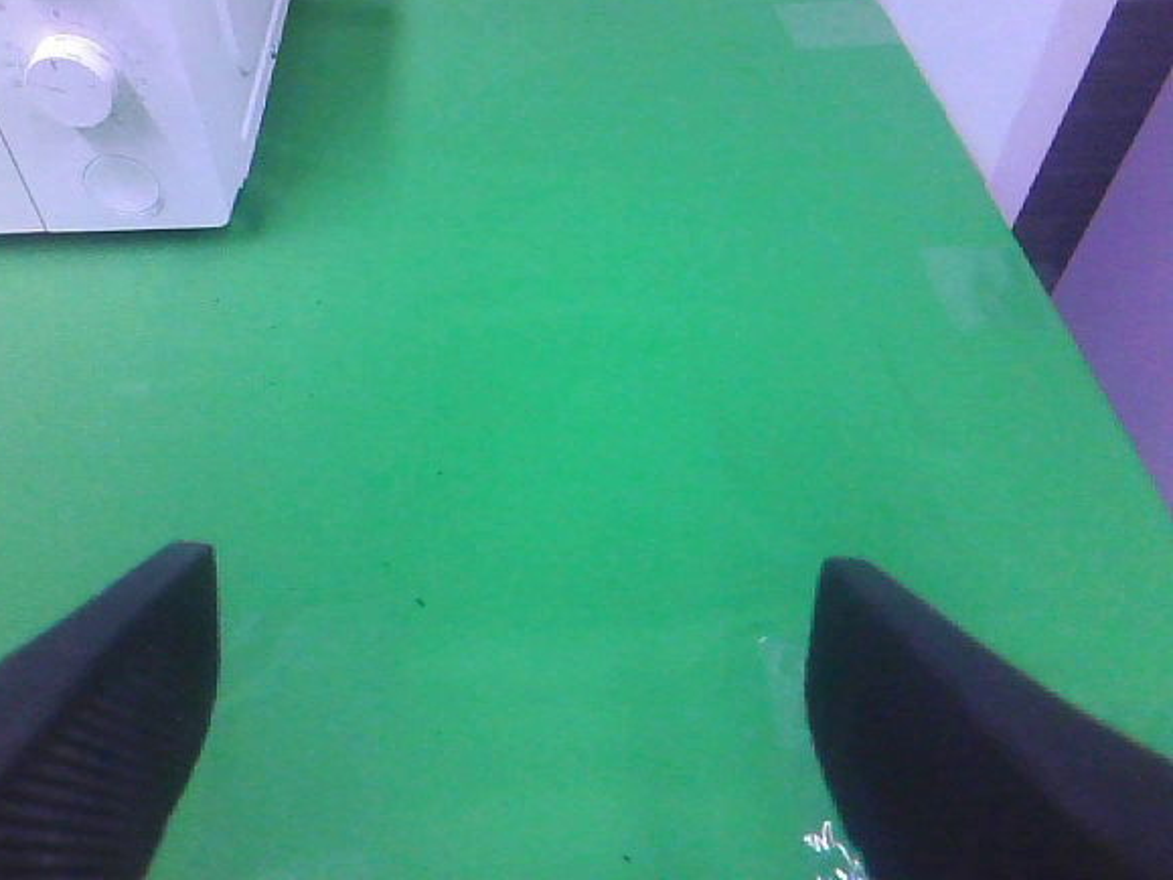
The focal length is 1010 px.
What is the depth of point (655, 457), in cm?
43.6
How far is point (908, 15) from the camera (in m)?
0.65
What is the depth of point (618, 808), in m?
0.34
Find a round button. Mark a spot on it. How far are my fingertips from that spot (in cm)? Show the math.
Where the fingertips would meet: pixel (527, 620), depth ≈ 12.0 cm
Round button: pixel (71, 78), depth ≈ 42.9 cm
Forward = object depth - fingertip depth = 42.9 - 12.0 = 30.9 cm
Right of the fingertips ≈ -19.1 cm
Down from the fingertips ≈ -14.8 cm
Distance = √(forward² + right² + down²) = √(30.9² + (-19.1)² + (-14.8)²) = 39.2 cm
